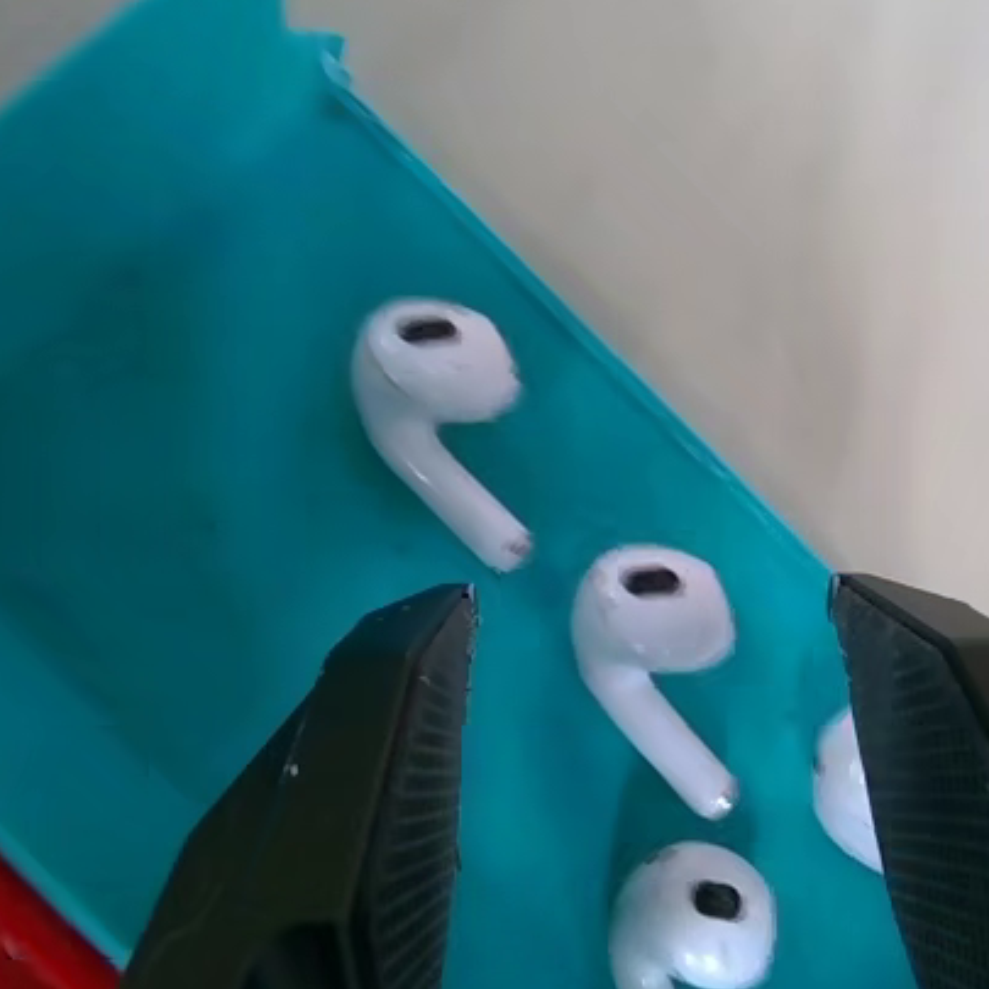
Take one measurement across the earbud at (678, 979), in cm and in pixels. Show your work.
Physical size ≈ 1.6 cm
Edge pixels: (616, 979), (760, 979)
Apparent size = 760 − 616 = 144 px
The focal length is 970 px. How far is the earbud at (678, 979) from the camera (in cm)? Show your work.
Depth = focal length × physical size / apparent size = 970 × 1.6 / 144 = 10.8 cm
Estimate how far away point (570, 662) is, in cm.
11.5
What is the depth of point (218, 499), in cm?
10.9
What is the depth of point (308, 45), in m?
0.11
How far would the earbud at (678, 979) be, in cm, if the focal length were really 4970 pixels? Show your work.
Depth = focal length × physical size / apparent size = 4970 × 1.6 / 144 = 55.2 cm
